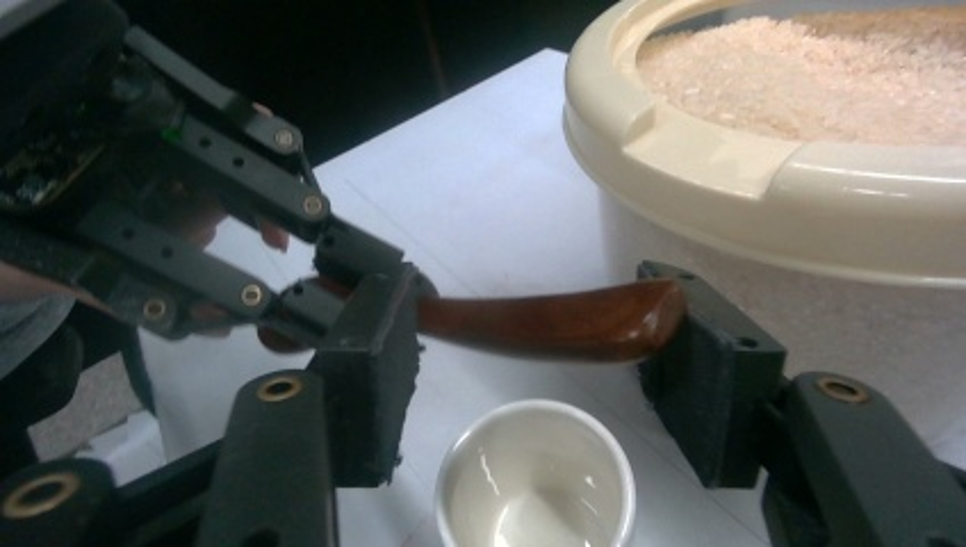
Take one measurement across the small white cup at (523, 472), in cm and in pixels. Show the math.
Real size: about 6.2 cm
Edges: (440, 472), (632, 472)
Size in the image = 632 - 440 = 192 px
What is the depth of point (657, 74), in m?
0.18
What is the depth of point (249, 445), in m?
0.06
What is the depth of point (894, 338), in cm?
13.7
